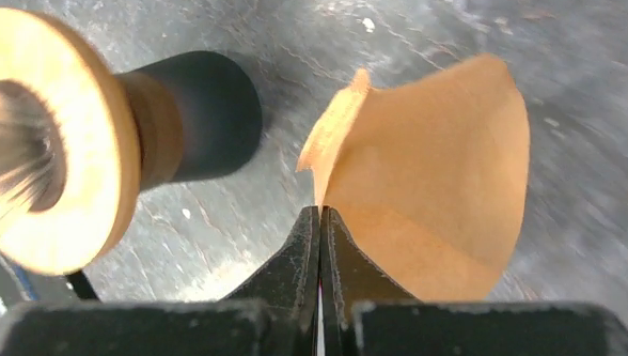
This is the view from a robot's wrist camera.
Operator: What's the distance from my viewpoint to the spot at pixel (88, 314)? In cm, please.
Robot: About 3.4 centimeters.
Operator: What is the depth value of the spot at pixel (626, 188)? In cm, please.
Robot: Roughly 23.7 centimeters.
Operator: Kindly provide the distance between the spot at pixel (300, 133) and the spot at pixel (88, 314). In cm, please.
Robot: I get 27.8 centimeters.
